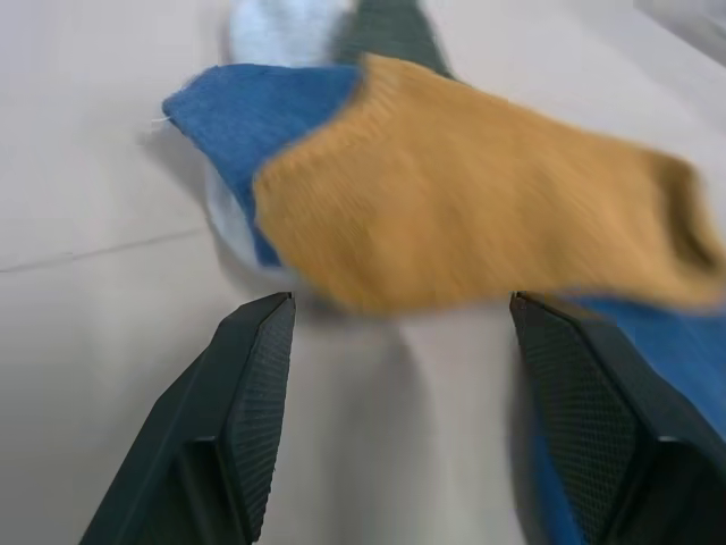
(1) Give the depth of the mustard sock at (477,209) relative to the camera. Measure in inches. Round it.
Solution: 6 in
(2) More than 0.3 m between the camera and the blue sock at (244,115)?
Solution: no
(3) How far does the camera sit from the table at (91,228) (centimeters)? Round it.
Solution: 14 cm
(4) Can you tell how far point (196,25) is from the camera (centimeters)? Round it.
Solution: 23 cm
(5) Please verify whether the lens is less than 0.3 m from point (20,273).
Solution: yes
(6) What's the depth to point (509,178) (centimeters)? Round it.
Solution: 15 cm
